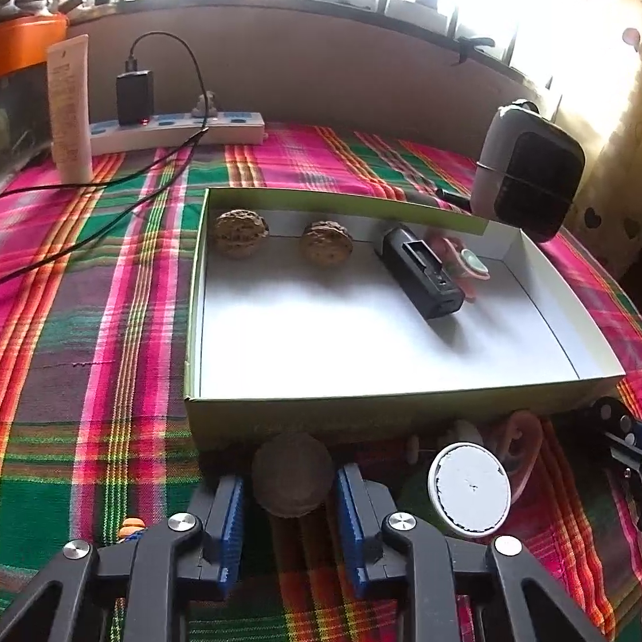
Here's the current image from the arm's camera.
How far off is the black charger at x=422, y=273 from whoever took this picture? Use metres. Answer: 0.185 metres.
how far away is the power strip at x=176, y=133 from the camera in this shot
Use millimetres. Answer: 311 millimetres.
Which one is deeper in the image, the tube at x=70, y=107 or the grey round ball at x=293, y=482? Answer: The tube.
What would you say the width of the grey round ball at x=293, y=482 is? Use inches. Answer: 1.1 inches.
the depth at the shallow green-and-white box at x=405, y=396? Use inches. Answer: 4.4 inches.
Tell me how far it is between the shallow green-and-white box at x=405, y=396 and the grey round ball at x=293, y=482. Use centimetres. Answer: 4.6 centimetres.
